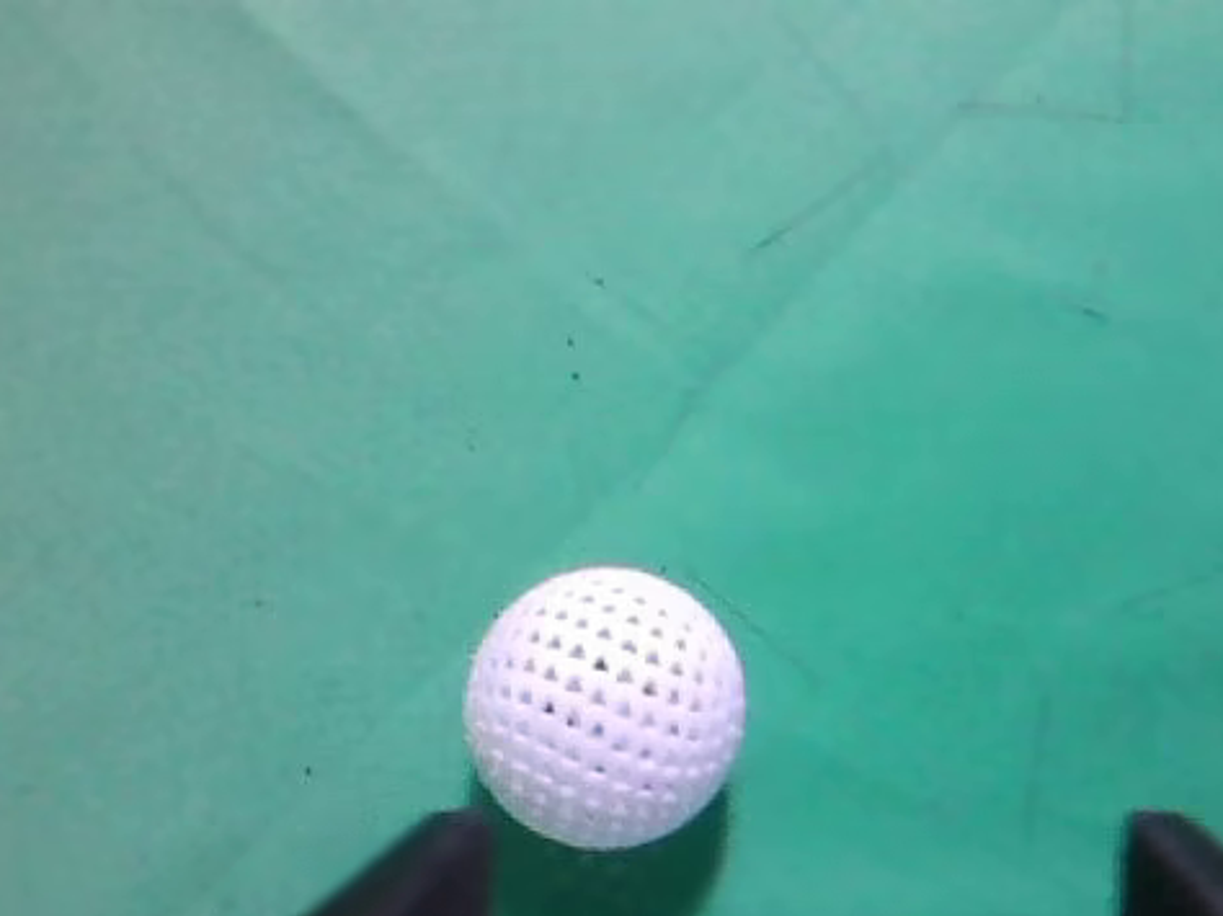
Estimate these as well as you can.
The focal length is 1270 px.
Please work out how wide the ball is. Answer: Best guess: 3.8 cm.
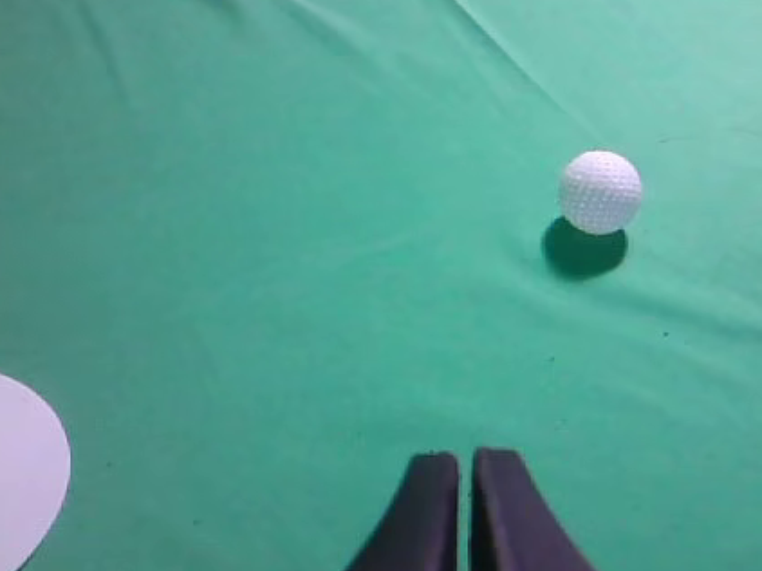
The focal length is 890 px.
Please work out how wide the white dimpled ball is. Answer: Best guess: 3.8 cm.
